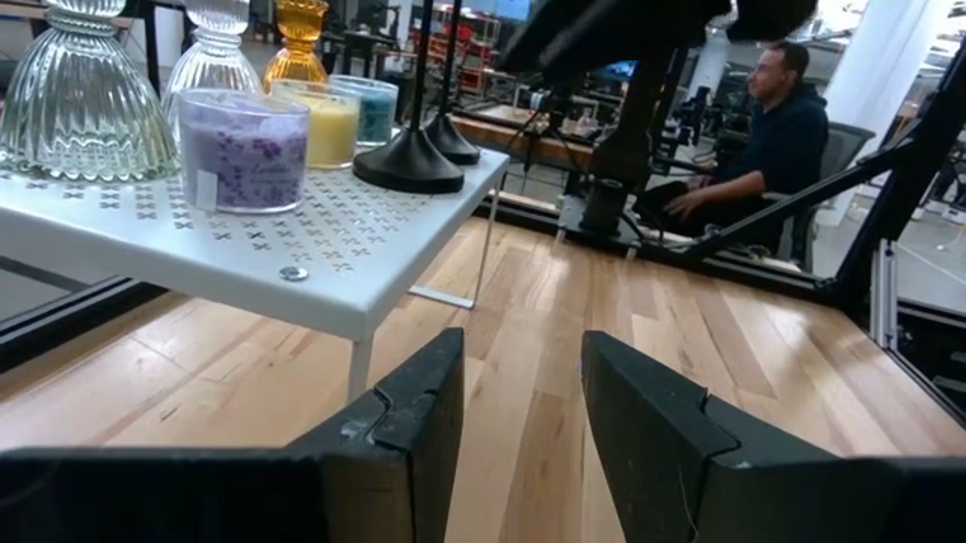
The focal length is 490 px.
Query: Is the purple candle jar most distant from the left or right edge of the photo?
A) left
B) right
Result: B
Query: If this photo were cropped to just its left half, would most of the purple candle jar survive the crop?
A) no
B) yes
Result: B
